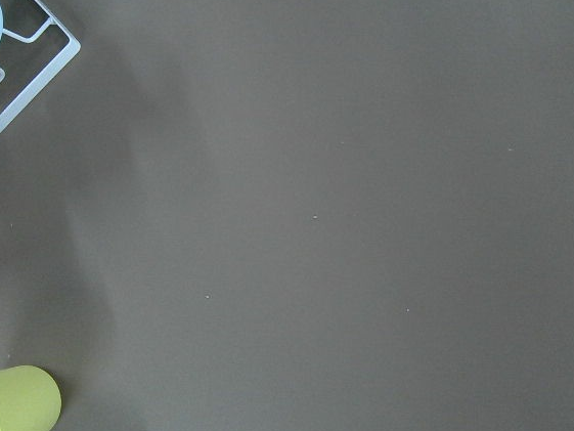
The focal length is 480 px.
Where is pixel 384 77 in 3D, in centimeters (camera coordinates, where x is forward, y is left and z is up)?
(35.4, -7.2, 10.3)

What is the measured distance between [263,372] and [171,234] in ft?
0.413

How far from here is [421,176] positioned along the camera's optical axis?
35.1 cm

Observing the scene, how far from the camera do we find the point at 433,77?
1.151ft

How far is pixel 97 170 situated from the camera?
0.374 metres

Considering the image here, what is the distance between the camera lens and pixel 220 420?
0.362 m

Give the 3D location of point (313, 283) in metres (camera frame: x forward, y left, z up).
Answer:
(0.357, -0.020, -0.051)

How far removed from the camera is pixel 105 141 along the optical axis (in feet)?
1.225

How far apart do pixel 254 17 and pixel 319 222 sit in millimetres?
165

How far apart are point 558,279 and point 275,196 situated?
0.211m

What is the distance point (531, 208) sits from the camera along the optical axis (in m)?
0.343

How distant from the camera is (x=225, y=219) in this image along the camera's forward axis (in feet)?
1.194

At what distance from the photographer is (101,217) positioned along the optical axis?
37.3 centimetres

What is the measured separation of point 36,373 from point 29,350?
22mm

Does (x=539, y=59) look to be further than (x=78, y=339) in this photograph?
No

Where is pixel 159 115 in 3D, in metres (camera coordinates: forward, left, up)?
(0.370, 0.100, 0.078)

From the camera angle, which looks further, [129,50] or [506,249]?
[129,50]

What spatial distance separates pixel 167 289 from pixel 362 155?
0.181 meters

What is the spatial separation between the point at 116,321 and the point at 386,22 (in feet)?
1.011

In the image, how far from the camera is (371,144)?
1.163 ft
